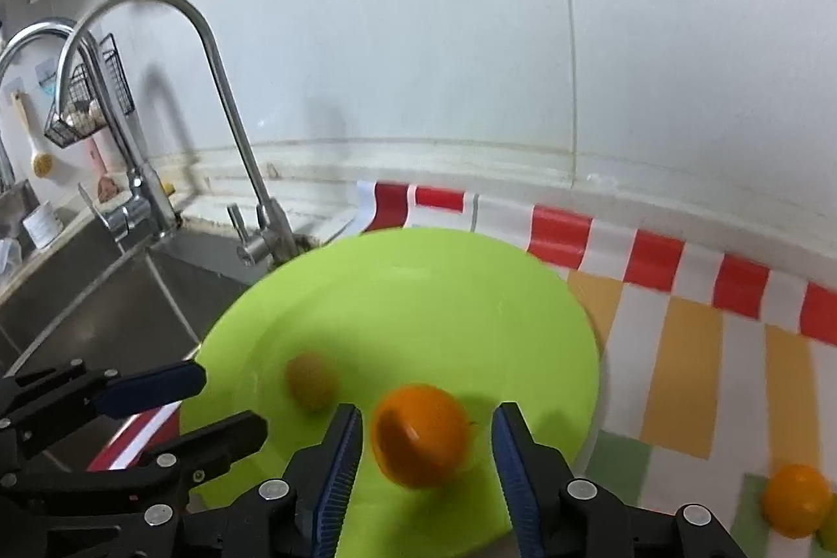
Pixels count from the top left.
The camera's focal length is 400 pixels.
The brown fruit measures 3 cm across.
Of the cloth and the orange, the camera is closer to the orange.
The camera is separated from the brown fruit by 19 cm.
